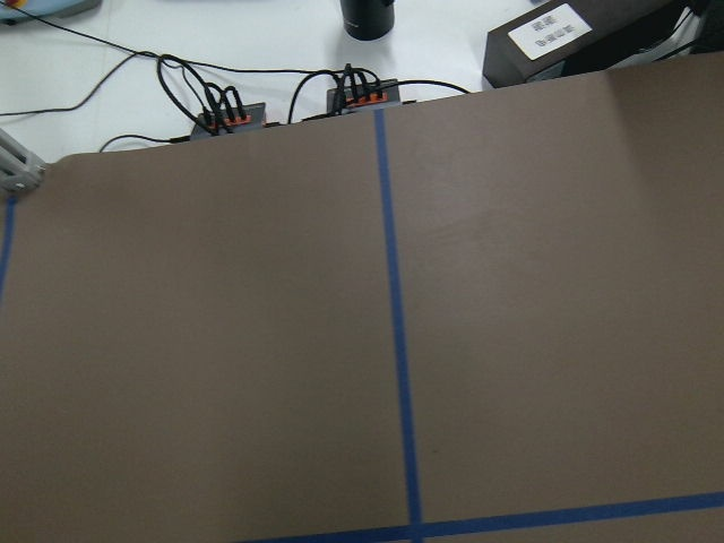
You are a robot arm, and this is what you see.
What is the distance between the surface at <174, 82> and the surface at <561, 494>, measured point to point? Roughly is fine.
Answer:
About 69 centimeters.
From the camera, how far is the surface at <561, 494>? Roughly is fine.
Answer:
The surface at <561, 494> sits about 40 centimeters away.
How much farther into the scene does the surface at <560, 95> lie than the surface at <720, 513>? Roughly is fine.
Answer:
Around 14 centimeters deeper.
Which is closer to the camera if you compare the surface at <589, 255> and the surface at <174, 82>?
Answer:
The surface at <589, 255> is nearer.
